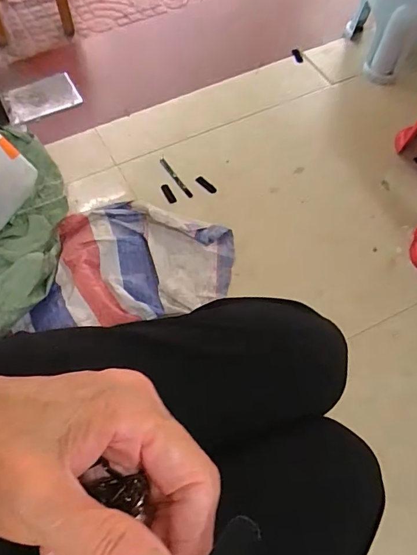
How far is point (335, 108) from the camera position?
113.1 cm

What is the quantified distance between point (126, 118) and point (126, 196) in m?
0.250

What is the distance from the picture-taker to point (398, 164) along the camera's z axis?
102.4cm

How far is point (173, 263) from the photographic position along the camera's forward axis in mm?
870

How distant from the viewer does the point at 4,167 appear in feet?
2.585

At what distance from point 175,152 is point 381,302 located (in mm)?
560

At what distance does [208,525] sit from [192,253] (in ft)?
2.435

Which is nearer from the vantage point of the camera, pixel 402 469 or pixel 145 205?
pixel 402 469

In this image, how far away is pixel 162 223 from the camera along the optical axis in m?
0.888

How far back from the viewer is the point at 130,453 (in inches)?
6.04

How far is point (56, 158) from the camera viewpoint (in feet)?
3.184

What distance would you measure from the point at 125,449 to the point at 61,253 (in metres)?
0.711

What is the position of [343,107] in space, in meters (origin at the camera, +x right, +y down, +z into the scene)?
(0.330, -0.412, 1.139)

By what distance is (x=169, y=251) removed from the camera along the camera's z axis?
875 mm

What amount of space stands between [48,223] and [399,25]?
0.956 m

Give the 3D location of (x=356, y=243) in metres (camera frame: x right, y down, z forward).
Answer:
(0.300, -0.064, 0.903)

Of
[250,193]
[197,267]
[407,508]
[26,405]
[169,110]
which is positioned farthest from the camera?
[169,110]

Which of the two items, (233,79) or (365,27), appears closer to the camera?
(233,79)

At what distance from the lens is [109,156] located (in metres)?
0.994

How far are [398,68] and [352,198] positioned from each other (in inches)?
16.86

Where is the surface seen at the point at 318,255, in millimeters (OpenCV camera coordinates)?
(223, -40, 894)

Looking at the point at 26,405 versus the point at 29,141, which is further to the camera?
the point at 29,141

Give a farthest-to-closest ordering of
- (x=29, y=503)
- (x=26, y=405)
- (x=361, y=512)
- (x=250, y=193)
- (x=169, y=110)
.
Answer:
(x=169, y=110) → (x=250, y=193) → (x=361, y=512) → (x=26, y=405) → (x=29, y=503)
